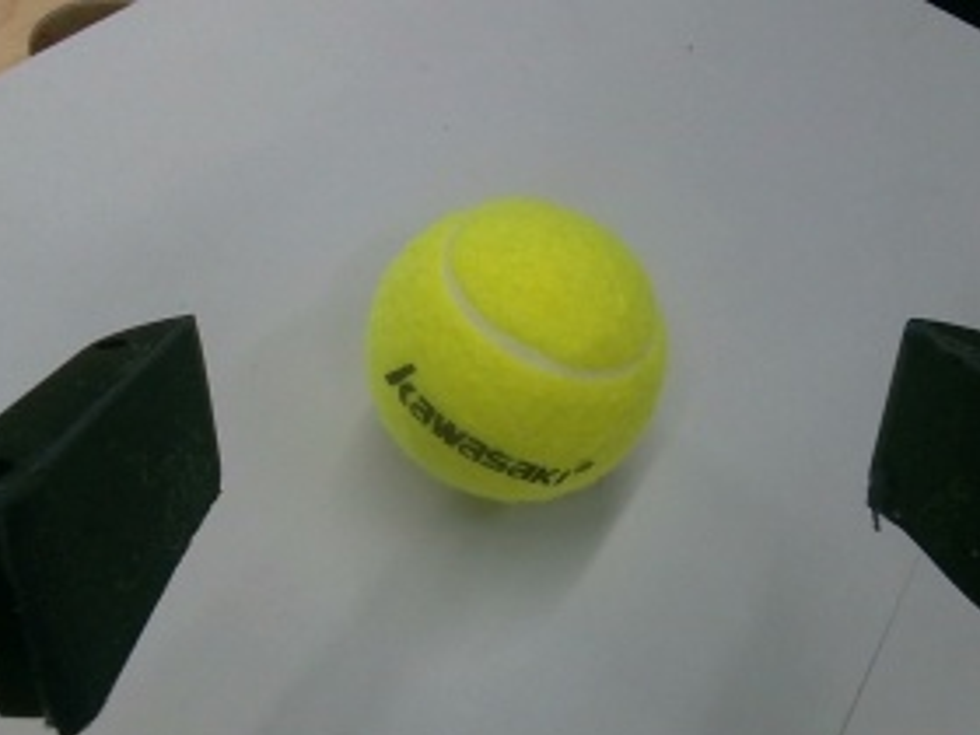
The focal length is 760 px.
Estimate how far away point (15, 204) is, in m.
0.21
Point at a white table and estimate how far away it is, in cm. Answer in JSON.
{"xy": [838, 159], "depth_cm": 27.1}
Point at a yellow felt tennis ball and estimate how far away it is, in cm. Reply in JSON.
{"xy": [516, 351], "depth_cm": 13.9}
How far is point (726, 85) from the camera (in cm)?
28.2
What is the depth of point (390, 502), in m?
0.18
